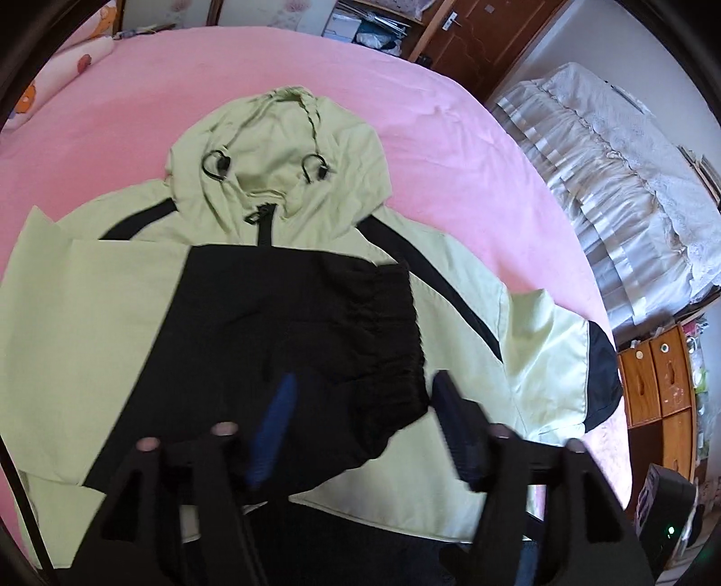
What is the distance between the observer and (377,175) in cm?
29.7

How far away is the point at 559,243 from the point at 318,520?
2.133ft

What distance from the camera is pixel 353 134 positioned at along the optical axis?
33.1 centimetres

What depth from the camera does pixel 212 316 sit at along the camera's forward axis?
0.592ft

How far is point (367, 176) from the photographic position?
0.29 meters

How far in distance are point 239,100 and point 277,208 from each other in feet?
0.81

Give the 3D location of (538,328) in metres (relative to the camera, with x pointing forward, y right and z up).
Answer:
(0.290, 0.221, -0.029)

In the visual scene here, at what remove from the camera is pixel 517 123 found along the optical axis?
117.6 cm

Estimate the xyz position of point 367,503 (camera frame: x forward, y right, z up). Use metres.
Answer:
(0.170, 0.007, -0.148)

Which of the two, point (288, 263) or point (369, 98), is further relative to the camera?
point (369, 98)

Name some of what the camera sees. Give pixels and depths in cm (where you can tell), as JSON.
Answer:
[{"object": "pink bed", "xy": [450, 135], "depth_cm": 53.4}, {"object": "light green hooded jacket", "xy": [112, 293]}, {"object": "hood", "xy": [280, 149], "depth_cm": 26.8}, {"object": "wooden cabinet", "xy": [658, 383]}]

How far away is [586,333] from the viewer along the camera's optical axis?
0.38 meters

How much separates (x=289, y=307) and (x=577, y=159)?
4.744ft

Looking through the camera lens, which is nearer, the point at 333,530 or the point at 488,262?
the point at 333,530

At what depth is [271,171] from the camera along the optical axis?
0.27m

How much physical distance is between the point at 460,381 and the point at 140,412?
0.26 meters

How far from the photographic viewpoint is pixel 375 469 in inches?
7.19

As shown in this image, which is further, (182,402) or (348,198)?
(348,198)
